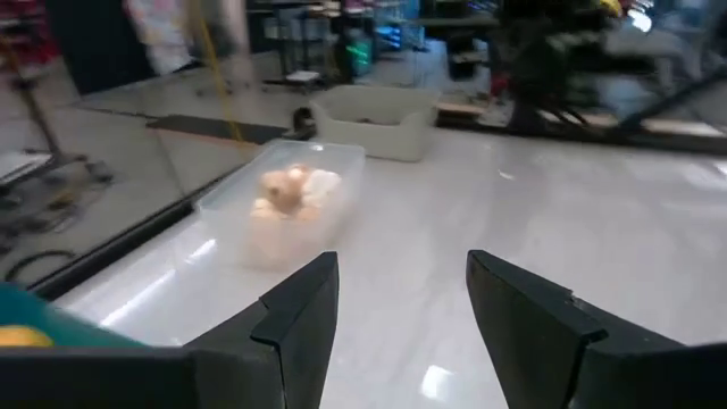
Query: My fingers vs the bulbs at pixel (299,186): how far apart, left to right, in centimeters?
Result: 9.2 centimeters to the left to line up with the bulbs at pixel (299,186).
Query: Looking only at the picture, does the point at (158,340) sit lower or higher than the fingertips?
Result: The point at (158,340) is lower in the picture.
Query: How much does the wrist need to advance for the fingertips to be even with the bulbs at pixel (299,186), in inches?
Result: Approx. 12.9 inches.
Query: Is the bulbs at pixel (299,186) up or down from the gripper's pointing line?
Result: For pointing at the bulbs at pixel (299,186), the required vertical shift in the end effector's frame is down.
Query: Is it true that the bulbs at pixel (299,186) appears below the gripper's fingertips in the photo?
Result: No.
